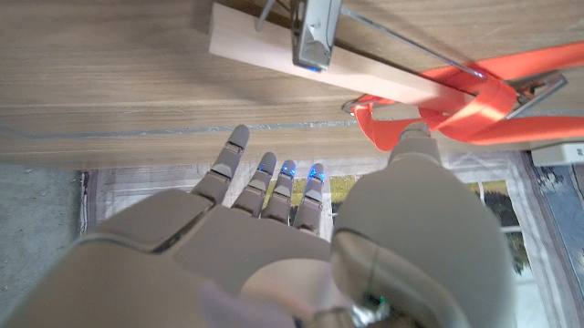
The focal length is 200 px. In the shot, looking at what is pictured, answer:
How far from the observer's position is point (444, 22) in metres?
0.139

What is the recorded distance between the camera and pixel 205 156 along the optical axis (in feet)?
1.539

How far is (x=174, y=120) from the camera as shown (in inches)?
10.61

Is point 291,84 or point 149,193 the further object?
point 149,193

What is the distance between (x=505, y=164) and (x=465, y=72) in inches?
23.86

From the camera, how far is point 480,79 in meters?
0.189

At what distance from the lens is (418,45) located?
158 millimetres

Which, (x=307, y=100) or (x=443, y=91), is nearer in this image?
(x=443, y=91)

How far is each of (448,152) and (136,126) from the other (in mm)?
720

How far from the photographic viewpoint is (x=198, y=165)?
0.557 metres

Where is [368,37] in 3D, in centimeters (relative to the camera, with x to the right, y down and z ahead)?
(5.3, -9.1, 15.0)

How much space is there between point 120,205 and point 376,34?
0.680 meters

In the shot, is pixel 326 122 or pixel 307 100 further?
pixel 326 122

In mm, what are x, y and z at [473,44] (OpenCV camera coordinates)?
(140, -93, 161)

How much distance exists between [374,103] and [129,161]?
53.7 cm

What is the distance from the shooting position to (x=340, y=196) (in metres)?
0.551

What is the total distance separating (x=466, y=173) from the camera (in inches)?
22.68

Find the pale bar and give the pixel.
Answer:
(365,76)
